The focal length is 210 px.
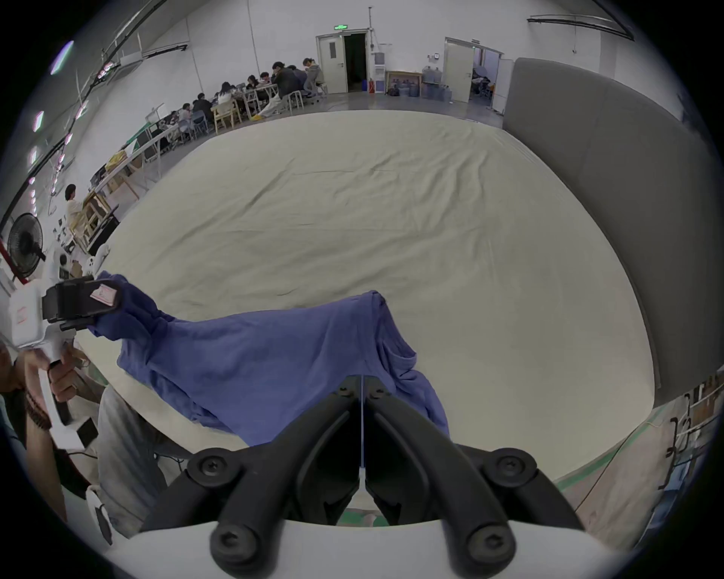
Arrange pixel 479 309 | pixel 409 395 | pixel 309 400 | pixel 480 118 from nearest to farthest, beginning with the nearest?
1. pixel 309 400
2. pixel 409 395
3. pixel 479 309
4. pixel 480 118

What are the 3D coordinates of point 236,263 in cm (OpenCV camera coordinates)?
(-21.2, -4.5, 32.2)

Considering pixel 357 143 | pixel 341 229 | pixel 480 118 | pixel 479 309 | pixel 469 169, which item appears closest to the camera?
pixel 479 309

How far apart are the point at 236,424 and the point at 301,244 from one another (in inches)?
10.81

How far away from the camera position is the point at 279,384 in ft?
0.515

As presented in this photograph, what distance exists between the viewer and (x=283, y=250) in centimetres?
33.0

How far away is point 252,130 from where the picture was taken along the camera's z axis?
34.68 inches

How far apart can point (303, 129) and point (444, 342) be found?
96.8cm

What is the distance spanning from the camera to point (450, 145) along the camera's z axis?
0.570m

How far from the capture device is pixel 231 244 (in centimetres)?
34.9

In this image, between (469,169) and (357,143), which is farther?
(357,143)

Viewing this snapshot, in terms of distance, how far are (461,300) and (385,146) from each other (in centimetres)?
53.4

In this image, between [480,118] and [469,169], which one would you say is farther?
[480,118]

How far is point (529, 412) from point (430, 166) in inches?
21.76

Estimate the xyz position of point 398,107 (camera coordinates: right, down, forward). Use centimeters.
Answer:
(70.8, -351.4, 312.7)

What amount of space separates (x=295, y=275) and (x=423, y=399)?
233mm

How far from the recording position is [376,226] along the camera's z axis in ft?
1.144

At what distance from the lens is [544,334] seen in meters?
0.233

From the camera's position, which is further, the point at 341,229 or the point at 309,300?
the point at 341,229

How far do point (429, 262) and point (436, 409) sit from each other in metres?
0.201

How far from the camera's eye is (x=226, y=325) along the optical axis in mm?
236

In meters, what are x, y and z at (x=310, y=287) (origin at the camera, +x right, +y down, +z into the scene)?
(-0.070, -0.003, 0.289)

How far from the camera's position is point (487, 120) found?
307.7 centimetres
